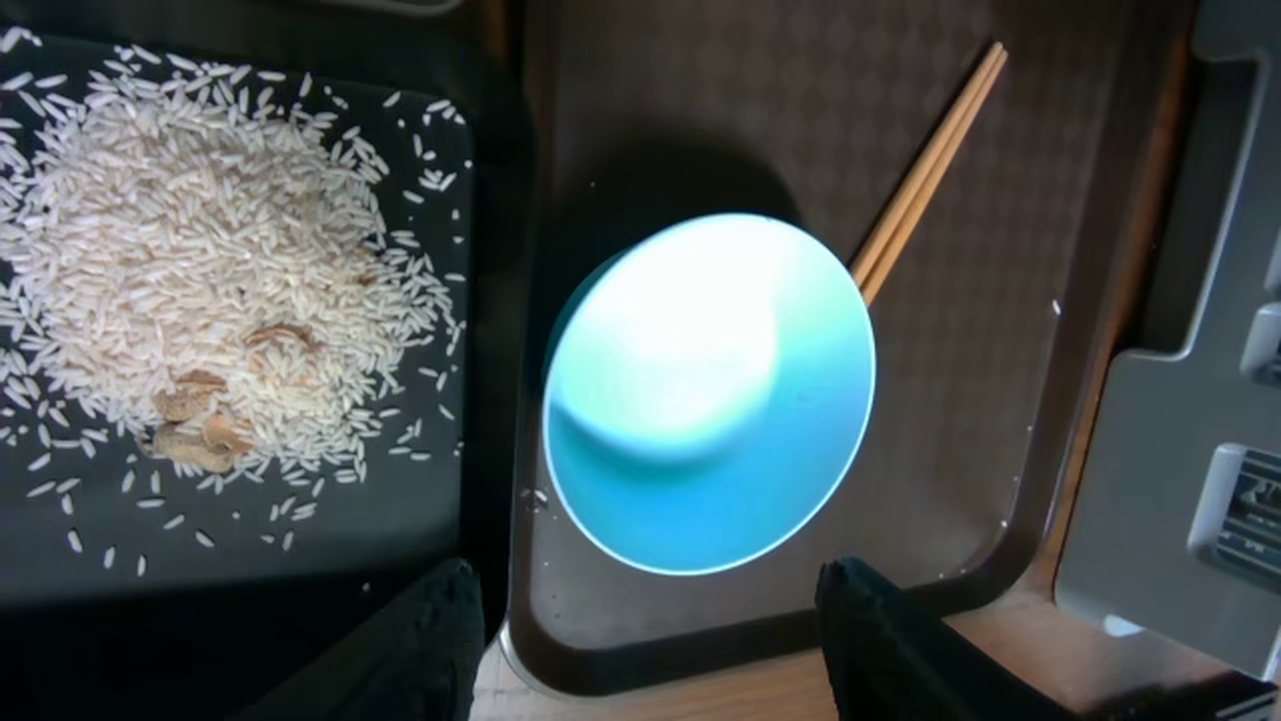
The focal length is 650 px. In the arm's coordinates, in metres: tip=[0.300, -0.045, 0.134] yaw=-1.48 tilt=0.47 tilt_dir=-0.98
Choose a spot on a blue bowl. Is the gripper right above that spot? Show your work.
Blue bowl: pixel (713, 369)
Spot straight below the gripper: (476, 374)
Gap right in the image ≈ 0.090 m
Gap up in the image ≈ -0.007 m
Image right, in the arm's axes = (cos(yaw), sin(yaw)) = (cos(-1.48), sin(-1.48)) = (0.091, -0.996)
Image up, in the arm's axes = (-sin(yaw), cos(yaw)) = (0.996, 0.091)
Move = gap right · image right + gap up · image up = 0.090 · (0.091, -0.996) + (-0.007) · (0.996, 0.091) = (0.001, -0.090) m
Goal = tip + move = (0.300, -0.045) + (0.001, -0.090) = (0.301, -0.135) m
Distance to move = √(0.001² + (-0.090)²) = 0.090 m
Lined up (within 0.02 m)? 0.090 ≥ 0.02, so no
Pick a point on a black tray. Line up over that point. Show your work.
Black tray: pixel (171, 651)
Spot straight below the gripper: (476, 374)
Gap right in the image ≈ -0.095 m
Gap up in the image ≈ -0.078 m
Image right, in the arm's axes = (cos(yaw), sin(yaw)) = (cos(-1.48), sin(-1.48)) = (0.091, -0.996)
Image up, in the arm's axes = (-sin(yaw), cos(yaw)) = (0.996, 0.091)
Move = gap right · image right + gap up · image up = -0.095 · (0.091, -0.996) + (-0.078) · (0.996, 0.091) = (-0.086, 0.088) m
Goal = tip + move = (0.300, -0.045) + (-0.086, 0.088) = (0.214, 0.043) m
Distance to move = √((-0.086)² + 0.088²) = 0.123 m
Lined up before the move (within 0.02 m)? 0.123 ≥ 0.02, so no
